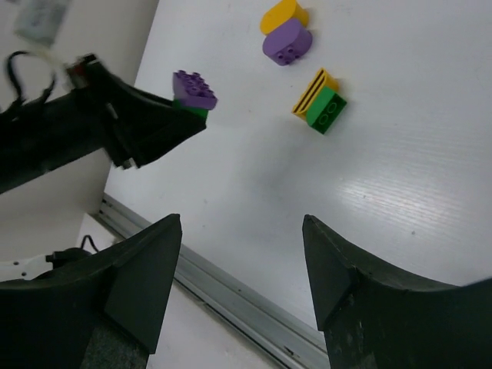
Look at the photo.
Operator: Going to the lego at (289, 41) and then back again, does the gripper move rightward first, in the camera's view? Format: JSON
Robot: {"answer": "yes"}
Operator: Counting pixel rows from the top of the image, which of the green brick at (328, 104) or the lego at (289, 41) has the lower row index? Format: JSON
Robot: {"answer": "the lego"}
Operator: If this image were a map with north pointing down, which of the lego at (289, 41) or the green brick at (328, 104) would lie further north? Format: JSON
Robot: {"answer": "the green brick"}
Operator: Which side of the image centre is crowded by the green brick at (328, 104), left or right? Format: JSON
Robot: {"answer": "right"}
